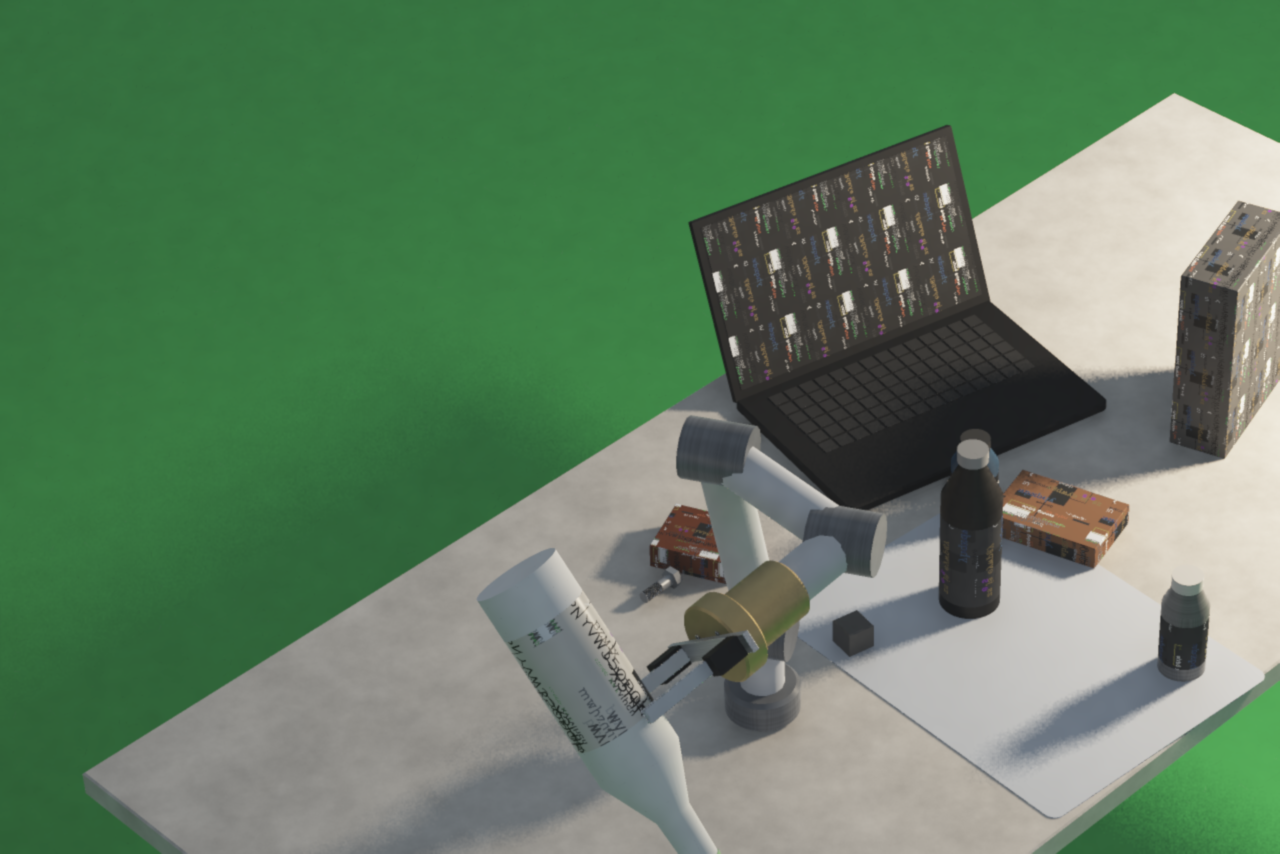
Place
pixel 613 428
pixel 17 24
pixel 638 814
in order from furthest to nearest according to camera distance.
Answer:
pixel 17 24, pixel 613 428, pixel 638 814

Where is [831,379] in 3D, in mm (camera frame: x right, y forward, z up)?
(201, 3878, 50)

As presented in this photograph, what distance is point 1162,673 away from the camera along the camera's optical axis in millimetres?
3513

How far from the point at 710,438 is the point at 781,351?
0.736 meters

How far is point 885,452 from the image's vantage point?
12.399ft

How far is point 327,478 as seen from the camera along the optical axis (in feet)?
17.339

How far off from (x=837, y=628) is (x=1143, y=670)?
0.295 meters

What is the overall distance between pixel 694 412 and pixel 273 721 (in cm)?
61.4

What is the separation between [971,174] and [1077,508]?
2.213 metres

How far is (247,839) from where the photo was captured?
11.103 feet

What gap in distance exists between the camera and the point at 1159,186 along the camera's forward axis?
415.9 cm

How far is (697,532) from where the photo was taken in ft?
12.025

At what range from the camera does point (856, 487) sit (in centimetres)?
373.6

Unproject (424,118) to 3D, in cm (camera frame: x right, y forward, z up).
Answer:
(-35.2, 601.7, 50.4)

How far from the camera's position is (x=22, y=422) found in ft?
17.764

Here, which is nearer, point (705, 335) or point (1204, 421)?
point (1204, 421)

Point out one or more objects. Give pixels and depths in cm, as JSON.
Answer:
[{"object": "bolt", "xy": [662, 584], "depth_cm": 362.5}, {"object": "block", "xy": [853, 633], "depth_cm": 353.4}]

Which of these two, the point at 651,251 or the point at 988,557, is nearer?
the point at 988,557
